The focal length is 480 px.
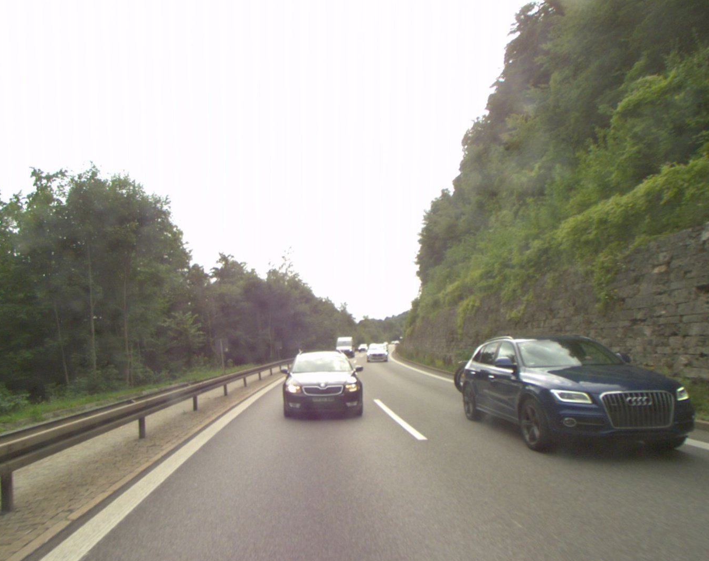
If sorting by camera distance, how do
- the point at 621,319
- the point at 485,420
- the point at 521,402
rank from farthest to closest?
the point at 621,319 > the point at 485,420 > the point at 521,402

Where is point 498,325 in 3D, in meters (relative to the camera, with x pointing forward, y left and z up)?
(21.89, -6.08, -2.10)

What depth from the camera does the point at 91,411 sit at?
18159 mm

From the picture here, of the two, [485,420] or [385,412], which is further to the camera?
[385,412]

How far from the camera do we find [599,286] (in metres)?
14.3

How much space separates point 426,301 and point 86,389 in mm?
31956

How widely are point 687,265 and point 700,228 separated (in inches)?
42.6

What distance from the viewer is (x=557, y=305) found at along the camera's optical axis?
1676 cm

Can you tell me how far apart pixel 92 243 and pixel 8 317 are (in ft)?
21.1

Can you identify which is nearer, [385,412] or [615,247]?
[385,412]

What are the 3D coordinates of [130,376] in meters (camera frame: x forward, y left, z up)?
(27.15, 13.72, -5.75)

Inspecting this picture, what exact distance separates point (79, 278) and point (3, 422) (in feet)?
44.8

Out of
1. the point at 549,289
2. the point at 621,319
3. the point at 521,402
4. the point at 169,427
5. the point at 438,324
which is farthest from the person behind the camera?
the point at 438,324

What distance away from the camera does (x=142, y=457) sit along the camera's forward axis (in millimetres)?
7101

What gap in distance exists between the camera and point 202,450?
7.41 meters

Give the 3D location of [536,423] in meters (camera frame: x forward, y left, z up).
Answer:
(7.93, -2.86, -2.33)

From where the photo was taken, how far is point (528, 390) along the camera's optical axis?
317 inches

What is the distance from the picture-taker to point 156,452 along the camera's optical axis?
727 centimetres

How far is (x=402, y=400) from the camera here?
14114 mm

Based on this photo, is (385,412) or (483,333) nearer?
(385,412)

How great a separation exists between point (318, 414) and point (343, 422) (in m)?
1.28

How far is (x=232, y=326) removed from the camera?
175 ft

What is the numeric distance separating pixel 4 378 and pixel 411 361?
92.5 ft
